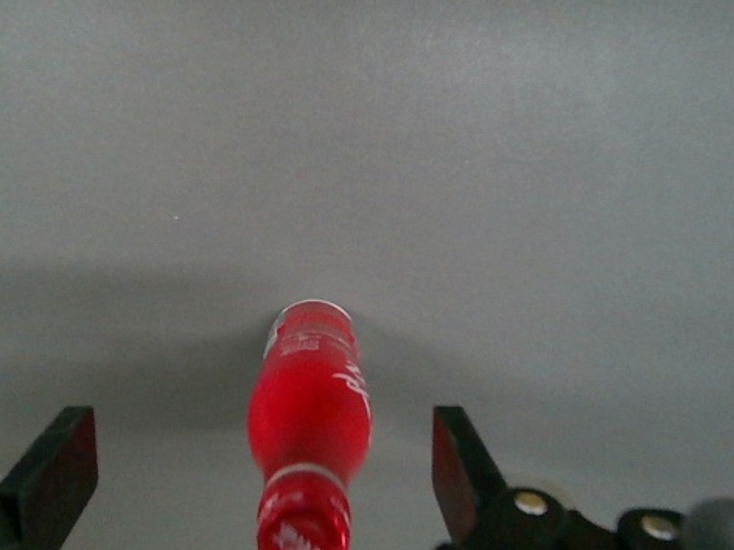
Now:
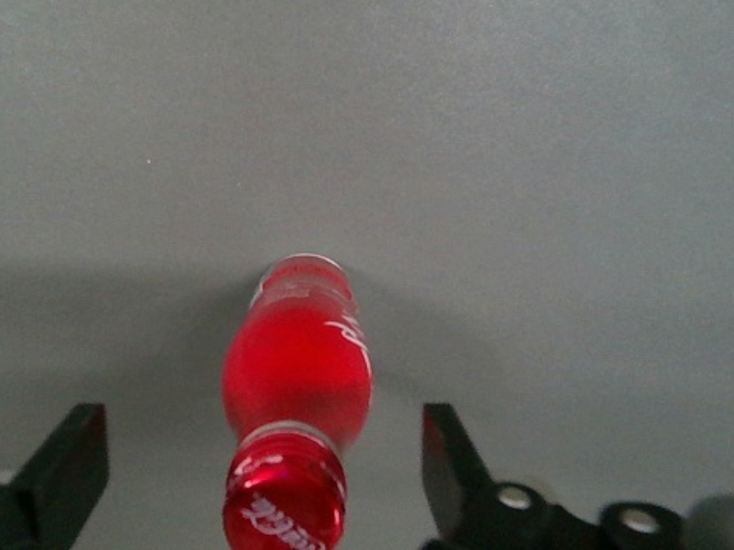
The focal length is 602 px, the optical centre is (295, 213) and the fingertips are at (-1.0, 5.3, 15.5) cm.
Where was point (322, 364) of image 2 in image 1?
[331, 411]
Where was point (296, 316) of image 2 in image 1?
[308, 368]
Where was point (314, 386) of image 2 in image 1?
[325, 430]
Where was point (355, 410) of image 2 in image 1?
[358, 450]
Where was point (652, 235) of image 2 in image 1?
[620, 282]
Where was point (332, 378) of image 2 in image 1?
[339, 423]
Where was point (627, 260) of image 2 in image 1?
[598, 304]
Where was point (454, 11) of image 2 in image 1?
[444, 89]
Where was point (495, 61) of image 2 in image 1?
[480, 132]
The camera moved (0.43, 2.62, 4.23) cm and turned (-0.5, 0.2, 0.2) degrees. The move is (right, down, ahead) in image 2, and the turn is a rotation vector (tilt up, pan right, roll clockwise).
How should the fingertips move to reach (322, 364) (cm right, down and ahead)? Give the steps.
Same point in image 1: (331, 411)
Lens distortion: small
Without the rotation = (331, 411) rotated by (0.5, -0.2, -0.2) degrees = (329, 405)
Shift in y = 405 - 364 = 41 px
Pixels from centre = 405 - 213 = 192 px
Depth = (focal length * move down - pixels from centre * move ahead) / shift = (602 * 2.62 - 192 * 4.23) / 41 = (1577.24 - 812.16) / 41 = 765.08 / 41 = 18.7 cm
Right of the camera = (x - centre x) * depth / focal length = (322 - 295) * 18.7 / 602 = 0.8 cm
Down from the camera = (y - centre y) * depth / focal length = (364 - 213) * 18.7 / 602 = 4.7 cm
Offset = (right, down, depth) - fingertips = (0.8, 4.7, 18.7) - (-1.0, 5.3, 15.5) = (1.8, -0.6, 3.2) cm
If I closed now, would that point be between the fingertips? no
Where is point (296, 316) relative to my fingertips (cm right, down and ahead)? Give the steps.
Same point in image 1: (308, 368)
Lens distortion: small
Without the rotation = (308, 368) rotated by (0.5, -0.2, -0.2) degrees = (306, 362)
Shift in y = 362 - 316 = 46 px
Pixels from centre = 362 - 213 = 149 px
Depth = (focal length * move down - pixels from centre * move ahead) / shift = (602 * 2.62 - 149 * 4.23) / 46 = (1577.24 - 630.27) / 46 = 946.97 / 46 = 20.6 cm
Right of the camera = (x - centre x) * depth / focal length = (296 - 295) * 20.6 / 602 = 0.0 cm
Down from the camera = (y - centre y) * depth / focal length = (316 - 213) * 20.6 / 602 = 3.5 cm
Offset = (right, down, depth) - fingertips = (0.0, 3.5, 20.6) - (-1.0, 5.3, 15.5) = (1.0, -1.8, 5.1) cm
If I closed now, would that point be between the fingertips? no
